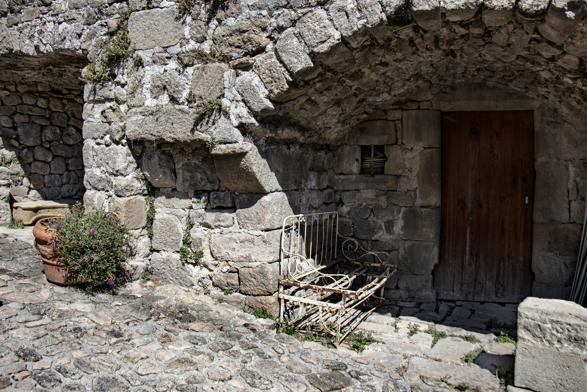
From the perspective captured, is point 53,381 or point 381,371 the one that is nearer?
point 53,381

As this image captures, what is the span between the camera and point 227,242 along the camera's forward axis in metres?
3.55

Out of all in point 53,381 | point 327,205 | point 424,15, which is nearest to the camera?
point 53,381

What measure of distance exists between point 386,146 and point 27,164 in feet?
15.5

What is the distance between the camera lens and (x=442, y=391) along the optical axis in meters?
2.54

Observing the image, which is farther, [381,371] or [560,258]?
[560,258]

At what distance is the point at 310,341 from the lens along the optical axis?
3.17 m

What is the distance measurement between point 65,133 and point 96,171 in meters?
2.50

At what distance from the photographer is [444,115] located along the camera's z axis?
14.1ft

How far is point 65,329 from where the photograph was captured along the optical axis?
2770 mm

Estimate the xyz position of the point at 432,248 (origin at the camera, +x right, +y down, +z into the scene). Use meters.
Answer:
(1.45, 0.55, 4.21)

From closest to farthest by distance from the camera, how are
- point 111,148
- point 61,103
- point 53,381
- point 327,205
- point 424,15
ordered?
point 53,381, point 424,15, point 111,148, point 327,205, point 61,103

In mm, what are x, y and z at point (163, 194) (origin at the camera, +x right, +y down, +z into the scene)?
(-1224, -12, 3826)

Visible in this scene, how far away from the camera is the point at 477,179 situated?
13.9ft

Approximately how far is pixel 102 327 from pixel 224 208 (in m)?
1.33

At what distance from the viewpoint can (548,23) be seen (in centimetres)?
261

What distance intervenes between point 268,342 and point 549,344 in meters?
1.84

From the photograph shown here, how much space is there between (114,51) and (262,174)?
178 cm

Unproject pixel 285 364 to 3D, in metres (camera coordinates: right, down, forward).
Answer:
(-0.05, 1.14, 2.74)

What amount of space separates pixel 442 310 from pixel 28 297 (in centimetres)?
367

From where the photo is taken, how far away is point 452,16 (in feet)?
8.86

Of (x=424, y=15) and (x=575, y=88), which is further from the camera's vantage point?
(x=575, y=88)

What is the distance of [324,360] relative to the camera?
2.84m
